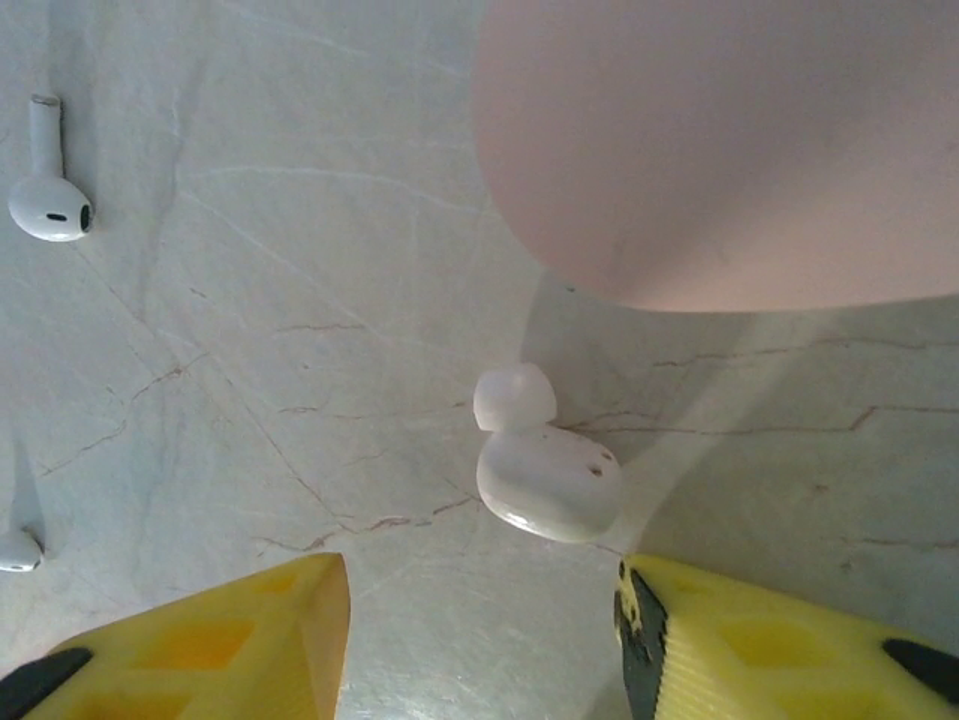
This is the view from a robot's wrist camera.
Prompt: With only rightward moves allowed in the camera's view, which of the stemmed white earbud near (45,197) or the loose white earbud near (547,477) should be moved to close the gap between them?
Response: the stemmed white earbud

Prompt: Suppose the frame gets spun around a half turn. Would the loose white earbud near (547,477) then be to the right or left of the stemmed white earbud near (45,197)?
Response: left

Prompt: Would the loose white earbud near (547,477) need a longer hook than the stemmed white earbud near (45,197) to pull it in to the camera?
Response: no

